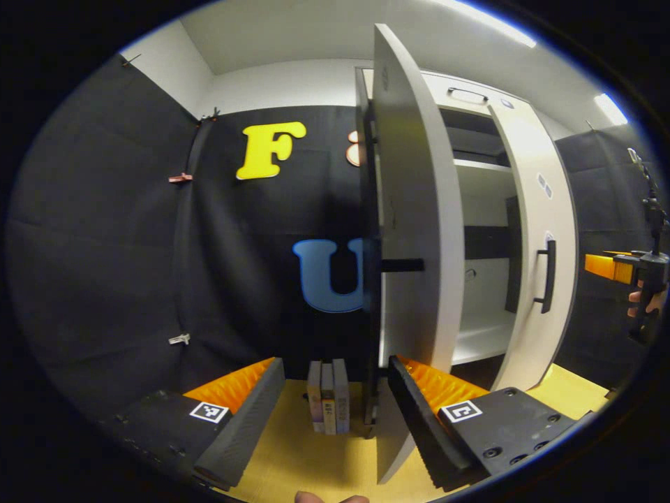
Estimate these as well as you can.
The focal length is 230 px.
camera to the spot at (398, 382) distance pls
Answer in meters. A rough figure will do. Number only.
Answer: 0.11
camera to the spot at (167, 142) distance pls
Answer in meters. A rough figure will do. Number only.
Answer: 0.58
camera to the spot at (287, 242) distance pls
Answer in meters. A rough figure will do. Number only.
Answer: 0.82
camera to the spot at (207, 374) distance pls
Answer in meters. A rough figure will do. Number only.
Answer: 0.71
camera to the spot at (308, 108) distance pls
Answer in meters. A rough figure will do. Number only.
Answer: 0.84
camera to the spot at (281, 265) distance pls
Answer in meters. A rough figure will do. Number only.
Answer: 0.82
